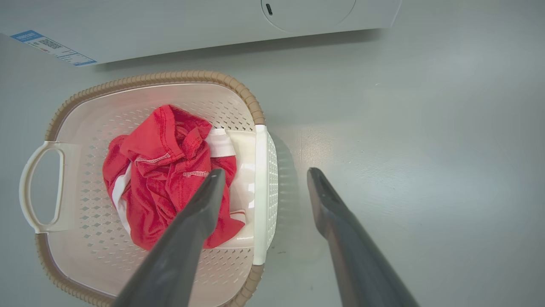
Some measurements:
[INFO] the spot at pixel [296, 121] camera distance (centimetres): 32.3
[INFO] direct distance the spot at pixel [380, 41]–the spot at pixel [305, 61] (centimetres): 11.2
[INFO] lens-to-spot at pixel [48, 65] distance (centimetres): 51.5
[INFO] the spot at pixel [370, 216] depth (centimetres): 27.9
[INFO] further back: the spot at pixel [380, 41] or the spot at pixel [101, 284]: spot at pixel [380, 41]
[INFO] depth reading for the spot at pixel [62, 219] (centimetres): 25.5
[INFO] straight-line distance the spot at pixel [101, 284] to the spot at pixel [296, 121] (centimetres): 31.3
